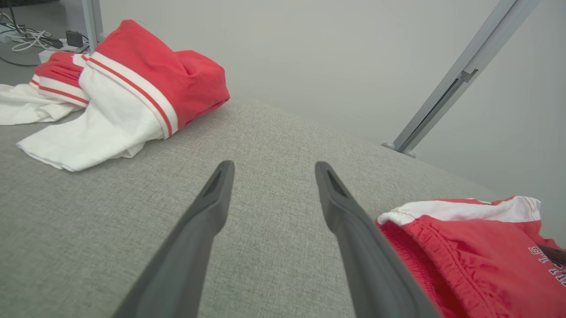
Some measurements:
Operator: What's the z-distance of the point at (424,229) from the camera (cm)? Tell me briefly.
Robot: Maybe 16.3 centimeters.
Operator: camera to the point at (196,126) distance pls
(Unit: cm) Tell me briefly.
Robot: About 25.1 centimeters from the camera.
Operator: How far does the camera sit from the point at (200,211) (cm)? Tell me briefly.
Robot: 7.3 centimeters, roughly.
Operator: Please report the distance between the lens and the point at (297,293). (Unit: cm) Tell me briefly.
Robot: That's 14.4 centimeters.
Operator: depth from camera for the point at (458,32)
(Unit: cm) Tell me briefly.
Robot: 46.6 centimeters from the camera.
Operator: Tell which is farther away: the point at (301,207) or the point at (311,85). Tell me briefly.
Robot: I think the point at (311,85).
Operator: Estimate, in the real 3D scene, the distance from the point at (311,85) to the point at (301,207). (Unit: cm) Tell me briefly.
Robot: Close to 47.4 centimeters.
